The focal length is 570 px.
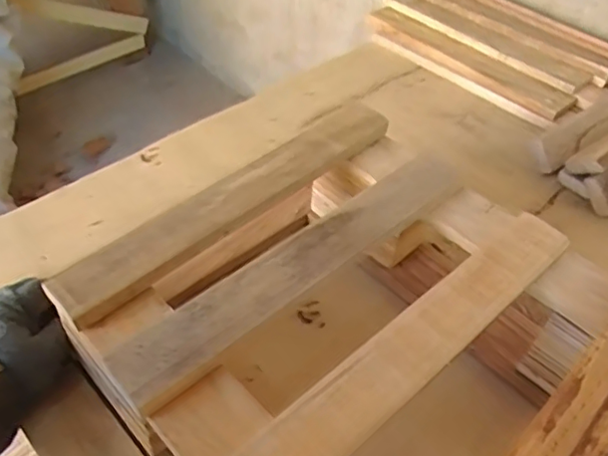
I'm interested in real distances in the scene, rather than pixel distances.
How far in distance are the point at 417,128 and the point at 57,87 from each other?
1.685 m

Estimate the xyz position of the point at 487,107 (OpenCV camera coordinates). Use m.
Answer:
(0.273, -0.180, 0.845)

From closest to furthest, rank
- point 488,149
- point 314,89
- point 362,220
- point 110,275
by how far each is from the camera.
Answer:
point 110,275, point 362,220, point 488,149, point 314,89

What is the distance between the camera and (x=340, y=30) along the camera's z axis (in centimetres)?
151.4

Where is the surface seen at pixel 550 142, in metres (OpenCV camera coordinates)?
(0.322, -0.111, 0.743)

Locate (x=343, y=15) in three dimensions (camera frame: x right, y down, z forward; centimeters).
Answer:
(10.2, -55.3, 147.9)

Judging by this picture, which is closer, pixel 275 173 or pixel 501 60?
pixel 275 173

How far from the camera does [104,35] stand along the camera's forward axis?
202.8 cm

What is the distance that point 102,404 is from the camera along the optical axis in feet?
1.586

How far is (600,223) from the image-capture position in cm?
69.4

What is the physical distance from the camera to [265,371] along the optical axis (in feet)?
1.764

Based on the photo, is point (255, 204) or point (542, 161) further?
point (542, 161)

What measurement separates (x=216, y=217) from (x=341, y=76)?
0.503 meters

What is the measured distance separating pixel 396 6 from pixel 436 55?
0.146m

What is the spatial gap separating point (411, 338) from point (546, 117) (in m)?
0.549

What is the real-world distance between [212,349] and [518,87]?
0.684 metres

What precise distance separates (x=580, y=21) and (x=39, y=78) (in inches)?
69.52

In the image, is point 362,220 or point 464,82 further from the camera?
point 464,82

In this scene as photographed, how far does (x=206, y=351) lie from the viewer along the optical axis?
385 millimetres

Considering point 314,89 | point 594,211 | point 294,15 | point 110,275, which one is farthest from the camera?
point 294,15

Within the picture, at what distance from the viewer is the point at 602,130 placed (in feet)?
2.567

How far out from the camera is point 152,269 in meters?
0.431

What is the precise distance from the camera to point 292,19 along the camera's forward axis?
1661 millimetres
